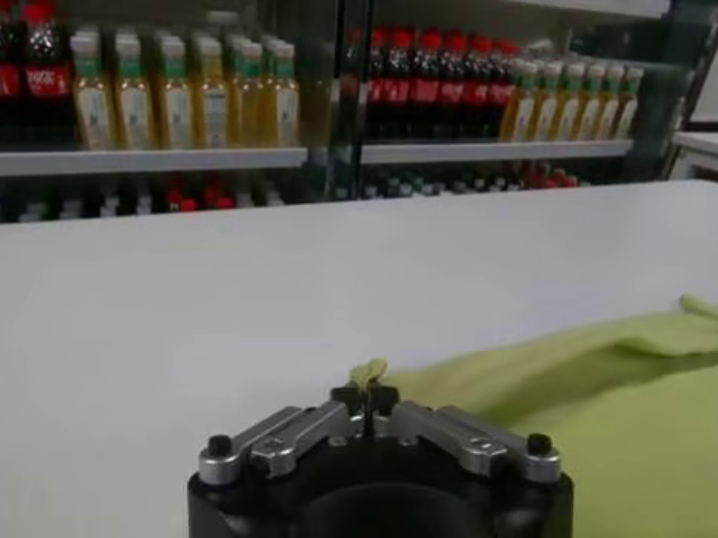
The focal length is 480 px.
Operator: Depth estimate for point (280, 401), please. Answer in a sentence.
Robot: The distance between the lens and point (280, 401) is 263 millimeters.
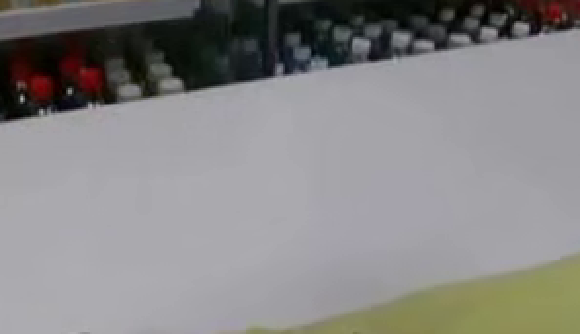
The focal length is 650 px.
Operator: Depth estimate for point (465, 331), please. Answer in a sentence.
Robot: The distance between the lens and point (465, 331) is 283 millimeters.
